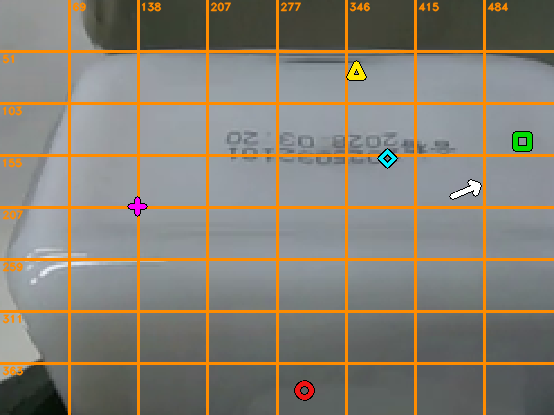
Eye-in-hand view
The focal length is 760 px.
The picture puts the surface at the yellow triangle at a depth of 0.10 meters.
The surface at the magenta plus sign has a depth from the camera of 0.08 meters.
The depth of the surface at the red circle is 0.09 meters.
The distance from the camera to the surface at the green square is 0.09 meters.
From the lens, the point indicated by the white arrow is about 0.08 meters away.
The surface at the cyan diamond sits 0.08 meters from the camera.
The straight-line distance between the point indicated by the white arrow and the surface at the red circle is 0.03 meters.
